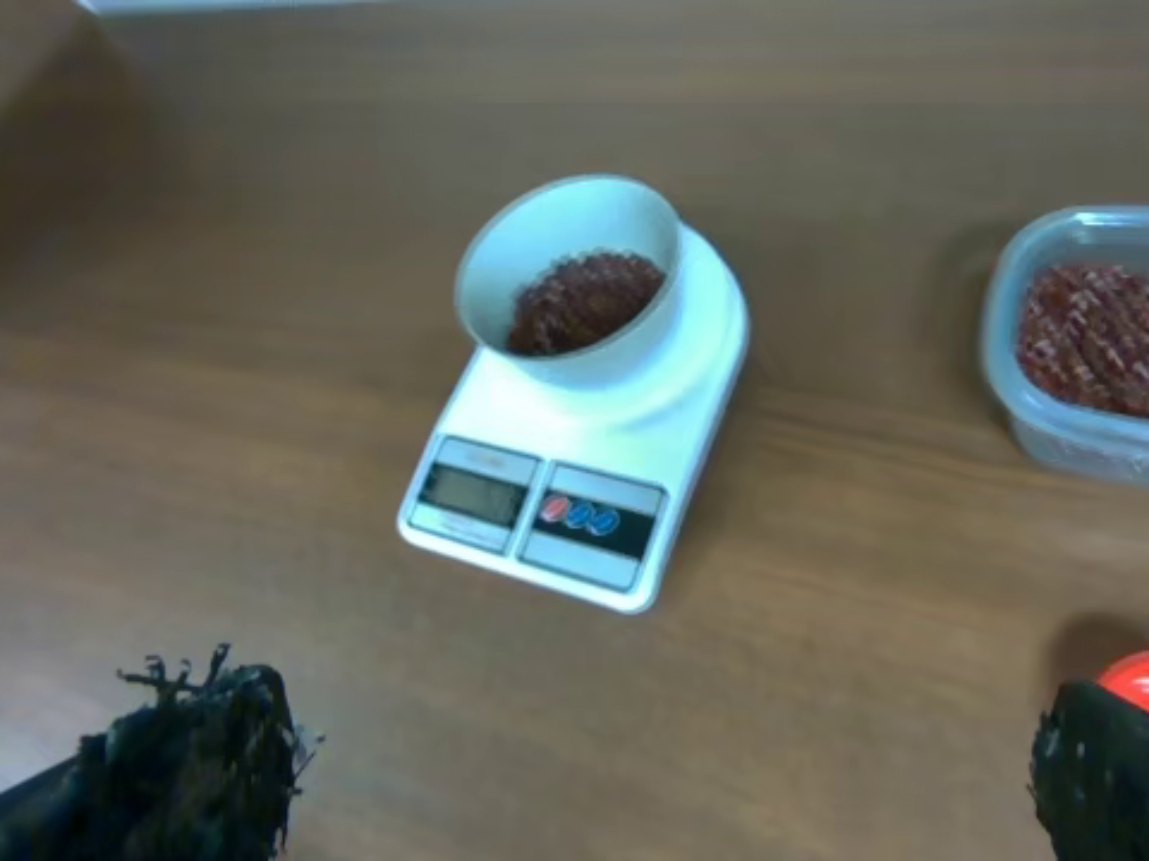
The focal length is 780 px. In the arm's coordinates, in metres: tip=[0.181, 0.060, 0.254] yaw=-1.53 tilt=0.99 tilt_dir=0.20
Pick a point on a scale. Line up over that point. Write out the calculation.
Scale: pixel (556, 469)
Spot straight below the gripper: (827, 841)
Offset right in the image ≈ -0.124 m
Offset up in the image ≈ 0.174 m
Image right, in the arm's axes = (cos(yaw), sin(yaw)) = (cos(-1.53), sin(-1.53)) = (0.041, -0.999)
Image up, in the arm's axes = (-sin(yaw), cos(yaw)) = (0.999, 0.041)
Move = offset right × image right + offset up × image up = -0.124 × (0.041, -0.999) + 0.174 × (0.999, 0.041) = (0.169, 0.131) m
Goal = tip + move = (0.181, 0.060) + (0.169, 0.131) = (0.350, 0.191) m
Length of the move = √(0.169² + 0.131²) = 0.214 m
Lined up before the move (within 0.02 m)? 0.214 ≥ 0.02, so no
